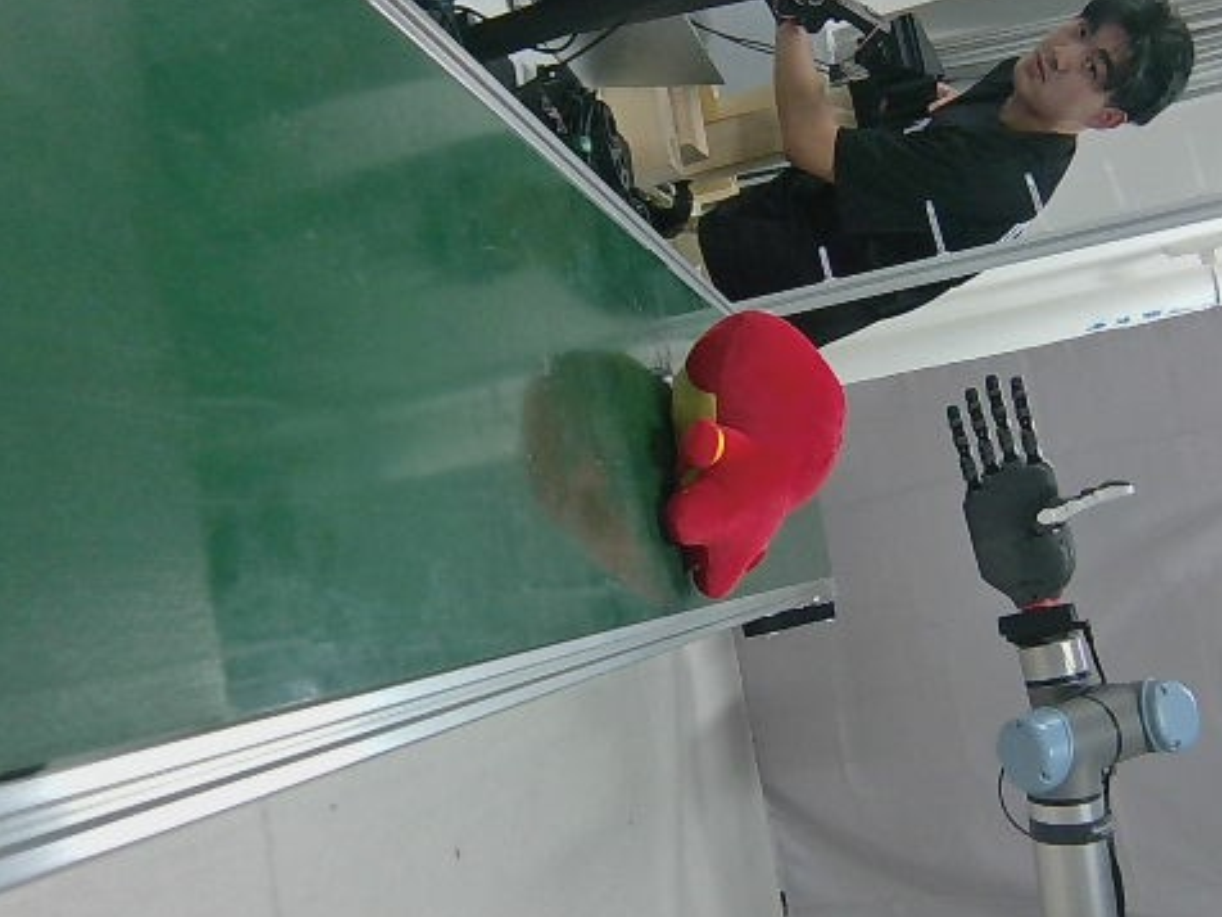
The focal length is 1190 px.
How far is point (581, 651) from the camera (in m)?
0.527
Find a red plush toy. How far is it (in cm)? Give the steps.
Position in the image: (761, 409)
Edges: (672, 395), (802, 504)
Size in pixels = sqrt((802 - 672)^2 + (504 - 395)^2) = 170 px
Actual size: about 11.3 cm
Depth = focal length * actual size / size in pixels = 1190 * 11.3 / 170 = 79.1 cm
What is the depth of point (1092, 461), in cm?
167.1
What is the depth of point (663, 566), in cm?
70.2
